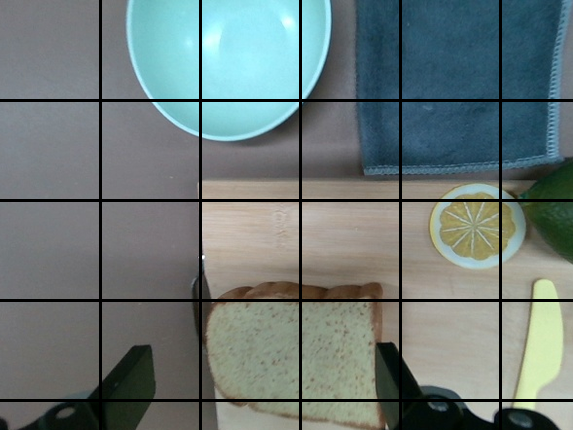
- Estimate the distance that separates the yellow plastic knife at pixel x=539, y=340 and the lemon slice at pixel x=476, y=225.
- They're about 9.2 centimeters apart.
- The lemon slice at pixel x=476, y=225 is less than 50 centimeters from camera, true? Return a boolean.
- True
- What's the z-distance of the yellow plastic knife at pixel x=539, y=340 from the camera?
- Roughly 25.3 centimeters from the viewpoint.
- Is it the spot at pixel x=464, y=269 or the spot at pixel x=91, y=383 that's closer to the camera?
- The spot at pixel x=464, y=269 is closer to the camera.
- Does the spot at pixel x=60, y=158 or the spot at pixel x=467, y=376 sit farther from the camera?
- The spot at pixel x=60, y=158 is more distant.
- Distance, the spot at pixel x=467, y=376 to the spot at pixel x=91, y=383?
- Around 36.6 centimeters.
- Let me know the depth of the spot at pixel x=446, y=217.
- Its depth is about 25.1 centimeters.
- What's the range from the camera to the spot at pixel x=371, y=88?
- Estimated at 25.3 centimeters.
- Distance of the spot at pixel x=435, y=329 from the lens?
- Somewhere near 27.3 centimeters.
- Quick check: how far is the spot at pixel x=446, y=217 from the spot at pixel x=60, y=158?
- Best guess: 33.4 centimeters.
